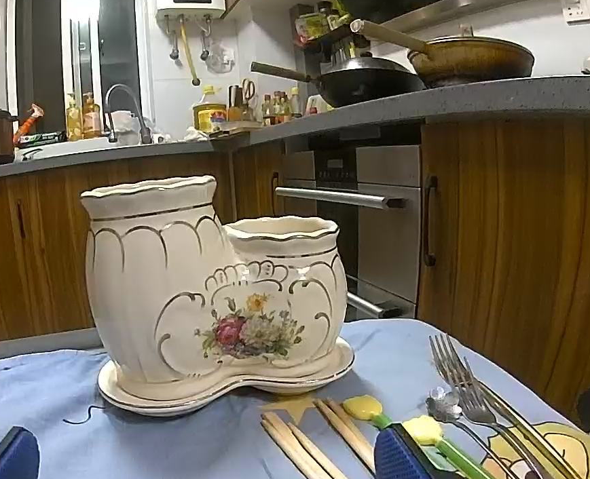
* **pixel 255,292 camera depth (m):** 0.247
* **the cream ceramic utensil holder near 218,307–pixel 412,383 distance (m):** 0.162
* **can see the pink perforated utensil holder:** 0
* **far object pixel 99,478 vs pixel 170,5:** pixel 170,5
